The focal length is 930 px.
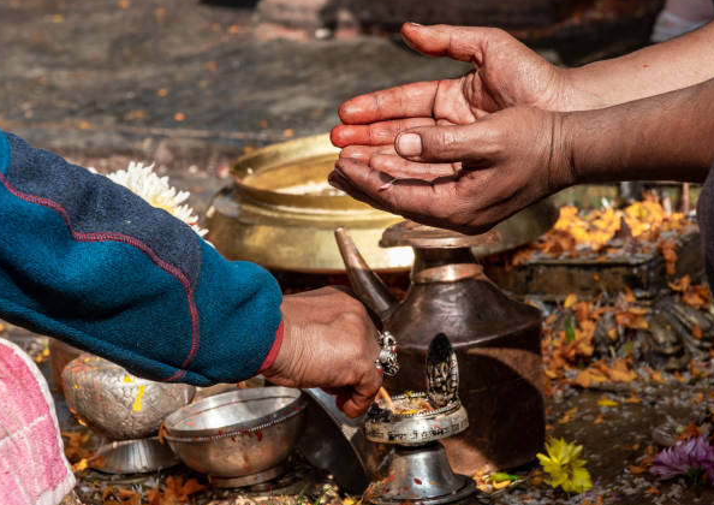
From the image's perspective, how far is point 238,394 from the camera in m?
2.62

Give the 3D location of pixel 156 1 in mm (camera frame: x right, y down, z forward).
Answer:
(-2035, -2548, 9477)

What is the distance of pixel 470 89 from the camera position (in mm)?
2476

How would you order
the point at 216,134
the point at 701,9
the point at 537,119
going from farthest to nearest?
1. the point at 216,134
2. the point at 701,9
3. the point at 537,119

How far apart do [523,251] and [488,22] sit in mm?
3931

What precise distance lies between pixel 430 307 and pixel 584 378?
2.91ft

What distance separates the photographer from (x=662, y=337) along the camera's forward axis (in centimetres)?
322

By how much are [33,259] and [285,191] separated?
1.94m

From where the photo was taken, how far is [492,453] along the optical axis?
252 centimetres

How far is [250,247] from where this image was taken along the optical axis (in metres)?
3.19

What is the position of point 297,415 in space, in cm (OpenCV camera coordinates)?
(-16, 43, 244)

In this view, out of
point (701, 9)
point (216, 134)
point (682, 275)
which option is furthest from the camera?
point (216, 134)

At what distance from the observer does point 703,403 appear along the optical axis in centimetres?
288

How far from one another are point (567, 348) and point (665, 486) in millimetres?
847

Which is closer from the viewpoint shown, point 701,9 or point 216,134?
point 701,9

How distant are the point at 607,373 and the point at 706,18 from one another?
2.26 m

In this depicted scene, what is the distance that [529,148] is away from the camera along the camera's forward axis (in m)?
1.90

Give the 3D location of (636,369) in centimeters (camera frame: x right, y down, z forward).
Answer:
(96, 40, 321)

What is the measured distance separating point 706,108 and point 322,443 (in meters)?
1.48

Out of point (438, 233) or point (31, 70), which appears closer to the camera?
point (438, 233)

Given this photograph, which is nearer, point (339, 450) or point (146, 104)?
point (339, 450)

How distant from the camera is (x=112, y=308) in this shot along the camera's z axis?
63.7 inches

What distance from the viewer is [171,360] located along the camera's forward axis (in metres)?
1.72
